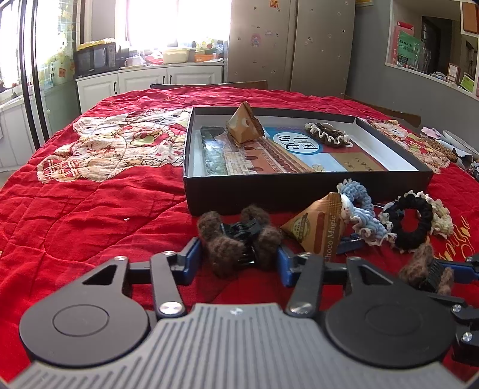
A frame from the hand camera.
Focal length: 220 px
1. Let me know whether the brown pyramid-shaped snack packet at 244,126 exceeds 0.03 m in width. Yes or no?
yes
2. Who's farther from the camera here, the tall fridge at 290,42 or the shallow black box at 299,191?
The tall fridge is further.
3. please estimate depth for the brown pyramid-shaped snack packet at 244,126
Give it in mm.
Maybe 290 mm.
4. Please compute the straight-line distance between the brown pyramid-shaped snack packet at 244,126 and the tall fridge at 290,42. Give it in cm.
I get 136.2 cm.
